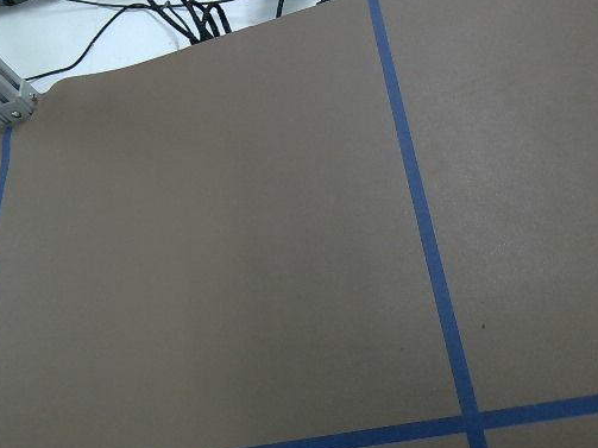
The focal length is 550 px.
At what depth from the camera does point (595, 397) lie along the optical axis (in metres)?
0.32

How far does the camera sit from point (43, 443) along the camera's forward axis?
40.6 cm

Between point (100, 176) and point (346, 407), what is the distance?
0.32 meters

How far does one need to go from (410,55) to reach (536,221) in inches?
7.34

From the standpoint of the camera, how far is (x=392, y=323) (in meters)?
0.37

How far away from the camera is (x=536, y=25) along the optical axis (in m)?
0.45

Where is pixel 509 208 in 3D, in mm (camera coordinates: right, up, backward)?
(147, 11, -388)

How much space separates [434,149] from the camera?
1.401ft

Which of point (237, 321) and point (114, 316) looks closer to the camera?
point (237, 321)

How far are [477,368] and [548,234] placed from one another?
10.4 centimetres

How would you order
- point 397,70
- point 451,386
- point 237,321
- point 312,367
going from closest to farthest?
point 451,386 < point 312,367 < point 237,321 < point 397,70

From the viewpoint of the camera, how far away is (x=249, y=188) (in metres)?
0.46

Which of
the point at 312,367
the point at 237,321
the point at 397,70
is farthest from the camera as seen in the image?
the point at 397,70

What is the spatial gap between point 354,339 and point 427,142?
16.6cm

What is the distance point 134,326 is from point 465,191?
0.897ft

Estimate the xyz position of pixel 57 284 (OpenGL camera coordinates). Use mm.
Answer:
(-210, -53, -472)

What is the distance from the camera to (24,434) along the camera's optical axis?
414 millimetres

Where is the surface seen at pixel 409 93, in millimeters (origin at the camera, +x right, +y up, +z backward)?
(91, 108, -458)

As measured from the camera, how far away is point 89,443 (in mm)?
395

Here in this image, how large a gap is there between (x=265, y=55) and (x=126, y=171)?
0.17m

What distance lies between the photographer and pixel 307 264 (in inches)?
16.26

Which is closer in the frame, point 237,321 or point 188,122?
point 237,321

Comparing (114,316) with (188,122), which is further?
(188,122)
